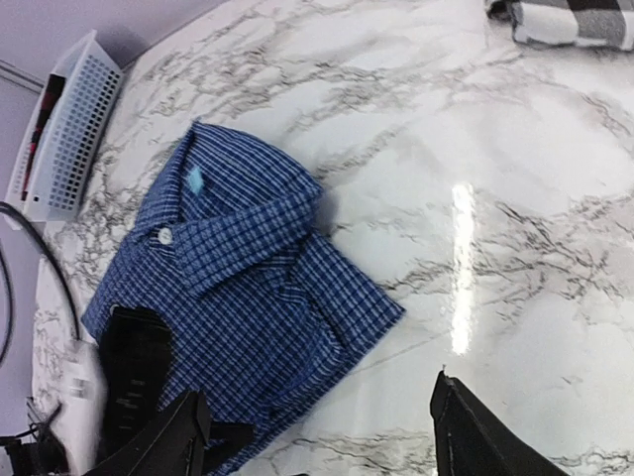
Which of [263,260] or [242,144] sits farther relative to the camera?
[242,144]

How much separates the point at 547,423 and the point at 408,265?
0.135 m

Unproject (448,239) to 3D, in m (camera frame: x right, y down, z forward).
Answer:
(0.086, 0.003, 0.199)

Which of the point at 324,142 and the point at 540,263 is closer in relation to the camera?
the point at 540,263

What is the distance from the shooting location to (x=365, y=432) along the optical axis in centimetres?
19.7

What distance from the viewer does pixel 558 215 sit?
0.545 feet

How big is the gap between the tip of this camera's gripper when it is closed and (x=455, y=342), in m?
0.125

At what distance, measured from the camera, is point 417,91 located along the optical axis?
22.9 centimetres

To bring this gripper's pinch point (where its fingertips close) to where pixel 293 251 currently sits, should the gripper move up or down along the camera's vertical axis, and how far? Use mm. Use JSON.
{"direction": "up", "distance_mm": 41}

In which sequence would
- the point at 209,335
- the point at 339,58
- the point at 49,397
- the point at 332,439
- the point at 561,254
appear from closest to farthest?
the point at 561,254 < the point at 332,439 < the point at 209,335 < the point at 339,58 < the point at 49,397

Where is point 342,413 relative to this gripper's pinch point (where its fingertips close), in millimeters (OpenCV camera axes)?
(22, 68, 114)

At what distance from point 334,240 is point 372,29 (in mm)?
191

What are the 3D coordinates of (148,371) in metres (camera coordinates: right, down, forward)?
(-0.056, 0.047, 0.103)

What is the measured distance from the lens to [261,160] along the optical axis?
23.8 cm

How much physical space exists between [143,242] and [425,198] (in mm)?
216

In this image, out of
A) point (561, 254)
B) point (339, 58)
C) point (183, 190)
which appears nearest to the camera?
point (561, 254)

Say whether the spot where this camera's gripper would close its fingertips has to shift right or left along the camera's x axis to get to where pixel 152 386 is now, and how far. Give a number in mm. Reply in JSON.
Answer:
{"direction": "left", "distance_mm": 57}

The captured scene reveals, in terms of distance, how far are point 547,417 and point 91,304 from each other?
35.8 centimetres

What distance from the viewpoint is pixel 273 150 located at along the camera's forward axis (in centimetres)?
24.4

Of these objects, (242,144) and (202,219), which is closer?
(202,219)

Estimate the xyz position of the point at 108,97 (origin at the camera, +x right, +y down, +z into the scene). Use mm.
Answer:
(-343, -235, 483)

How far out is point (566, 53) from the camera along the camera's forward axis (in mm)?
173

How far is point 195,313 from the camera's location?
0.233 metres

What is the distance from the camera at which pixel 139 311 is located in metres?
0.127

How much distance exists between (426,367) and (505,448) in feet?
0.459

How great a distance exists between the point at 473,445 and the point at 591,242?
0.529 ft

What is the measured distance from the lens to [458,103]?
0.694 feet
